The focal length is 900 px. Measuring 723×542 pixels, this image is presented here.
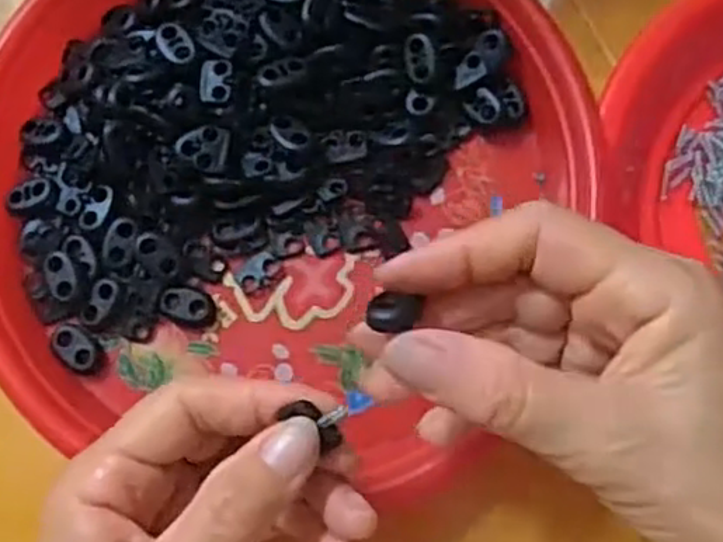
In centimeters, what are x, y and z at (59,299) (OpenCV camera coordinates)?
(-11.5, 1.1, 33.5)

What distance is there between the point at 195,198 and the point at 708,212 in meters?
0.199

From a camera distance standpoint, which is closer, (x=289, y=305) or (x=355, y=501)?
(x=355, y=501)

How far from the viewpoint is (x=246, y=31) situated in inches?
13.38

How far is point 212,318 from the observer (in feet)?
1.131

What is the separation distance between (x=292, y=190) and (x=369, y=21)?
7.4cm

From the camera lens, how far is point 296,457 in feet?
0.810

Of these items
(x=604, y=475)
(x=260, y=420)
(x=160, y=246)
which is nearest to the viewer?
(x=604, y=475)

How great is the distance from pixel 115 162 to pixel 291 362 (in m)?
0.103

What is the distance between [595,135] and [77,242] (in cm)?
20.1

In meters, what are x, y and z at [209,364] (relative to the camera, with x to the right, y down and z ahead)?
(-0.058, 0.035, 0.341)

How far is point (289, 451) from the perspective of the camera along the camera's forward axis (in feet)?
0.808

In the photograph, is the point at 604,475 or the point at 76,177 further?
the point at 76,177

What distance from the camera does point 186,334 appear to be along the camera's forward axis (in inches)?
13.45

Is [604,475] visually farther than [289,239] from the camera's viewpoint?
No

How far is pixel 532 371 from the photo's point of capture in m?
0.226

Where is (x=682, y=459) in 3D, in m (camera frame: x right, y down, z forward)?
(0.077, 0.045, 0.224)

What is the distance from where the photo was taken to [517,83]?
36.1 cm

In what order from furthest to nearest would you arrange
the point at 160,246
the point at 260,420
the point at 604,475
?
the point at 160,246 > the point at 260,420 > the point at 604,475

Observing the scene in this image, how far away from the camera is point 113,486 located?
0.810 ft

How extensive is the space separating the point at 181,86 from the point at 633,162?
0.177 m

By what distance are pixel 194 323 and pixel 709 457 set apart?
18.9 cm

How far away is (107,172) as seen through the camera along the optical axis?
34.4 centimetres
